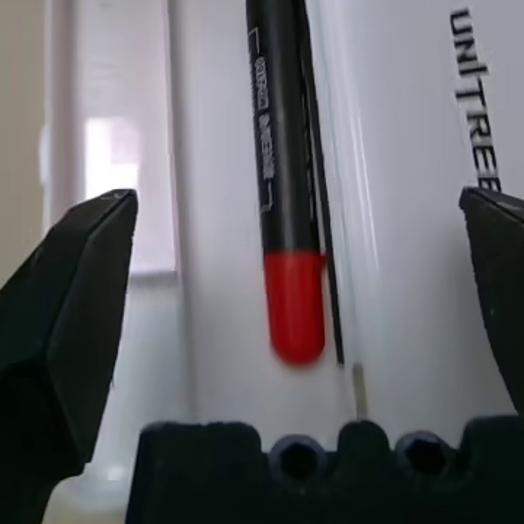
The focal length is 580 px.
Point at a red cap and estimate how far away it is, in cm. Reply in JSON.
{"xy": [294, 271], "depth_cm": 16.9}
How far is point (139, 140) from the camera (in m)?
0.18
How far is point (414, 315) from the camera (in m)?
0.15
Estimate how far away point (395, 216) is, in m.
0.16
